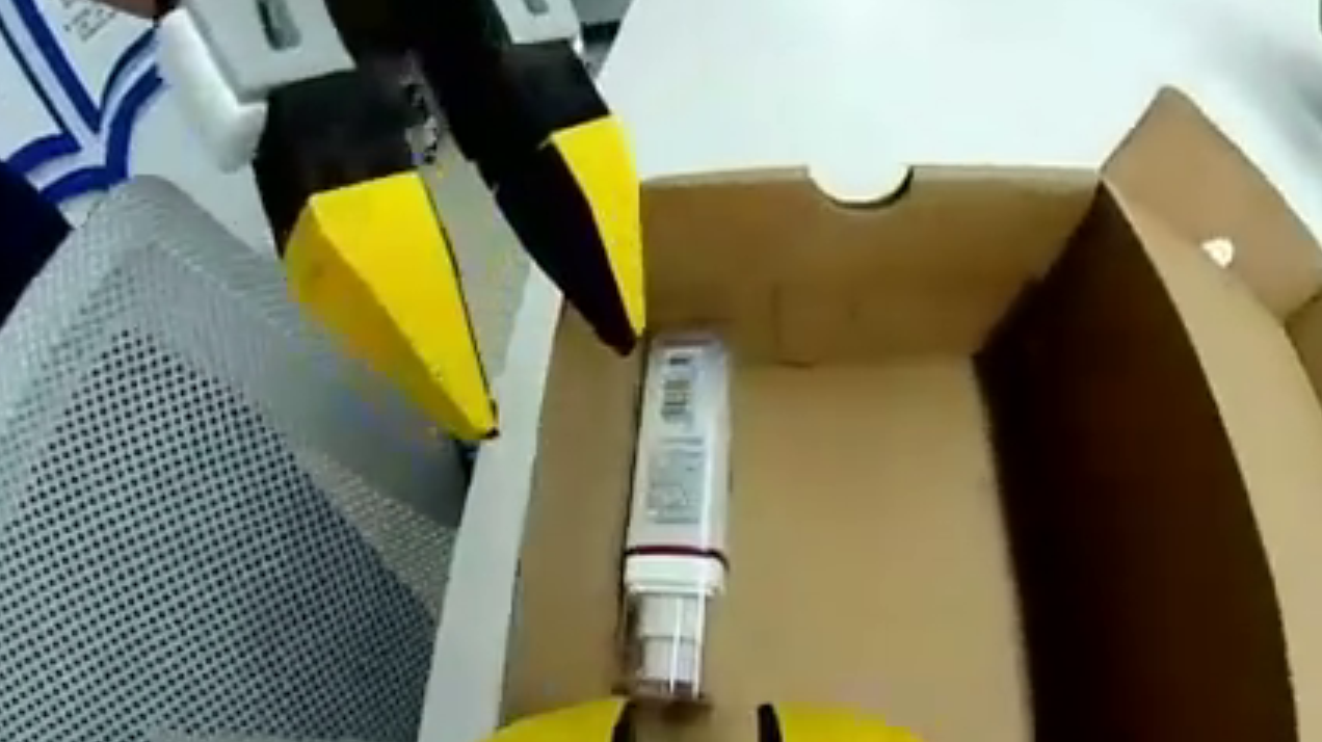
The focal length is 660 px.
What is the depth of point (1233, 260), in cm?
17.7
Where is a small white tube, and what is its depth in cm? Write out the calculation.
Location: (675, 537)
Opposite edges: (632, 515), (726, 519)
Apparent size = sqrt((726 - 632)^2 + (519 - 515)^2) = 94 px
Actual size ≈ 2.7 cm
Depth = focal length * actual size / apparent size = 660 * 2.7 / 94 = 19.0 cm
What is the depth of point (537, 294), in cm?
28.4
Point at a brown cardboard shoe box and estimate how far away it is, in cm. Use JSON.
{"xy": [1083, 506], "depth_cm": 17.4}
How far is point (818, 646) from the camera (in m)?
0.186
